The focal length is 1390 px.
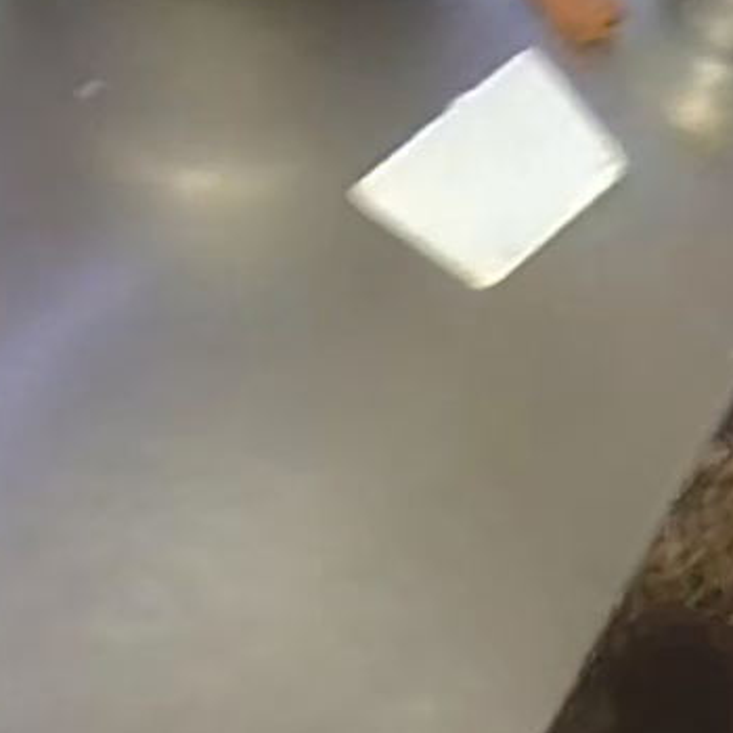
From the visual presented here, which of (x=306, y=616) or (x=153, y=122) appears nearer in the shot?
(x=306, y=616)

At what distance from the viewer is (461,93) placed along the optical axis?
78.8 centimetres

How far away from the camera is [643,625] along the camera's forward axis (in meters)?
1.372

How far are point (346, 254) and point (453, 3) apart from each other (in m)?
0.168

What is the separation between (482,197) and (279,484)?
18.8cm

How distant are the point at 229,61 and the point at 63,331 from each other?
0.175m

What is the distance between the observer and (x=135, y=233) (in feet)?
2.570

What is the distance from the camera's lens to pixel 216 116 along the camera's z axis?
2.594ft

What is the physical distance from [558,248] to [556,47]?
0.453ft

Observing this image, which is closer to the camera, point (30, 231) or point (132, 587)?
point (132, 587)

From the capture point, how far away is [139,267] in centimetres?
78.0

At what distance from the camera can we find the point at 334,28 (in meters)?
0.801

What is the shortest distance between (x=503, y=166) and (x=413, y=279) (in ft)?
0.258

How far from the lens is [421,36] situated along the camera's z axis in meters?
0.807

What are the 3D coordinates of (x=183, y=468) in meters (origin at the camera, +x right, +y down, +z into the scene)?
(-0.096, 0.054, 0.741)

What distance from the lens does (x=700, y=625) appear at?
137.6 centimetres

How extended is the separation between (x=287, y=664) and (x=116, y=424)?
16.2cm

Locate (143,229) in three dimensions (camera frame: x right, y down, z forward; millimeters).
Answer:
(-122, -75, 783)

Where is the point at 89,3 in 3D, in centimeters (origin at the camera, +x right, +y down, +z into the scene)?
(-15.0, -19.8, 78.6)

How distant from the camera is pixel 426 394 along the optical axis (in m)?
0.738

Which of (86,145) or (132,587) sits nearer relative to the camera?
(132,587)
